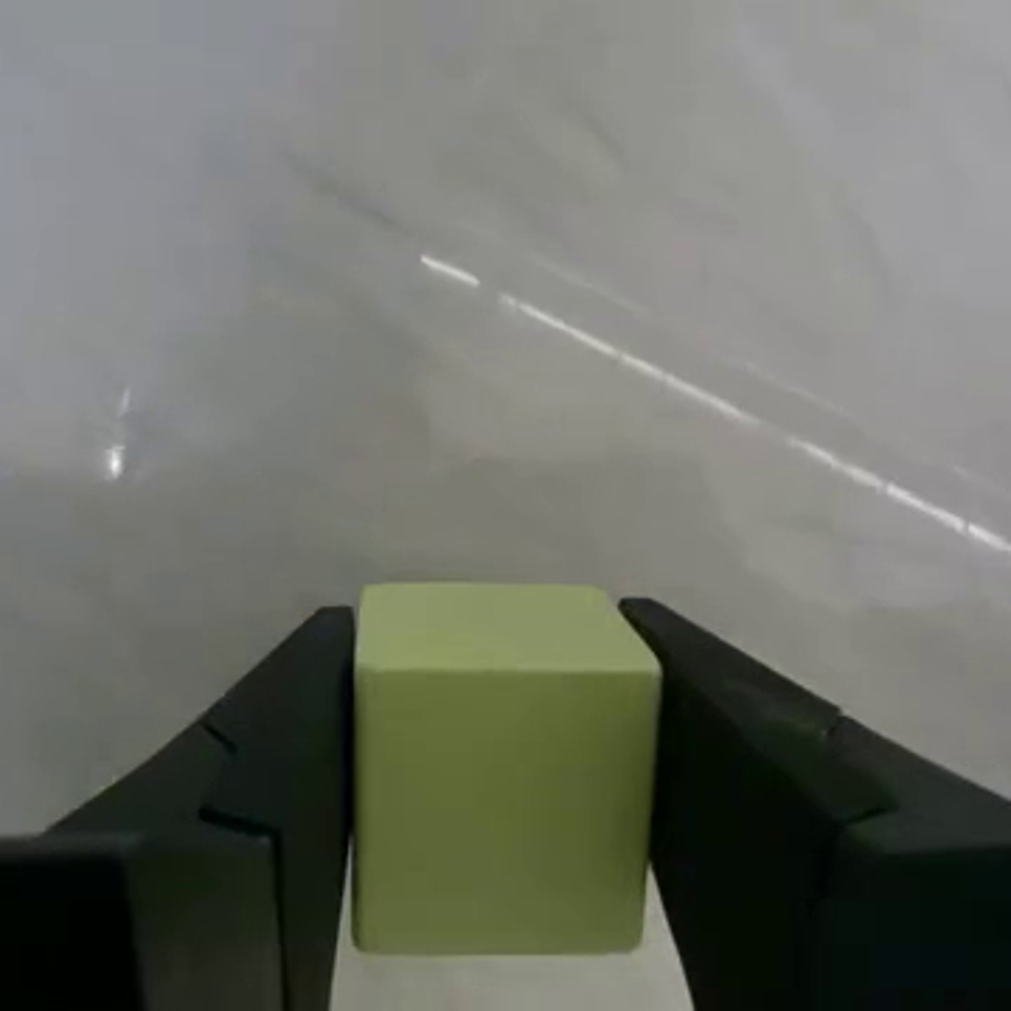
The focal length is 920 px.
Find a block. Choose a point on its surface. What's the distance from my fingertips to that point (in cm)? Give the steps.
Where the fingertips would meet: pixel (508, 654), depth ≈ 10.9 cm
Block: pixel (504, 683), depth ≈ 8.5 cm
Forward = object depth - fingertip depth = 8.5 - 10.9 = -2.4 cm
Right of the fingertips ≈ -0.3 cm
Down from the fingertips ≈ -0.1 cm
Straight-line distance = sqrt(forward^2 + right^2 + down^2) = sqrt((-2.4)^2 + (-0.3)^2 + (-0.1)^2) = 2.4 cm
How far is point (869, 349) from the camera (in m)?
0.128
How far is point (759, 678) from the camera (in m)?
0.087
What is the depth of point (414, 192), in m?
0.120
